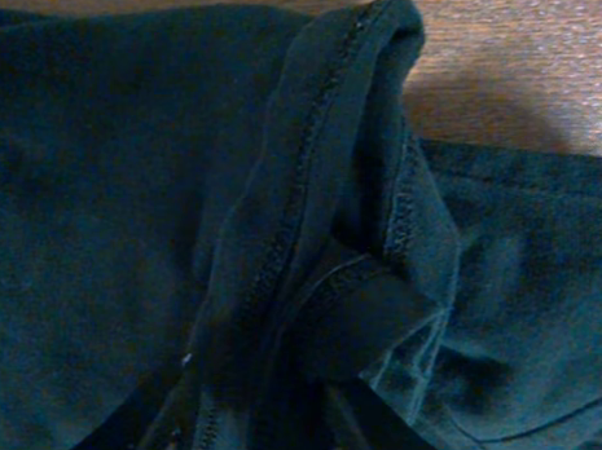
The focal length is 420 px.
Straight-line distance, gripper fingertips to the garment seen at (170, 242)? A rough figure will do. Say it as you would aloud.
Four centimetres.
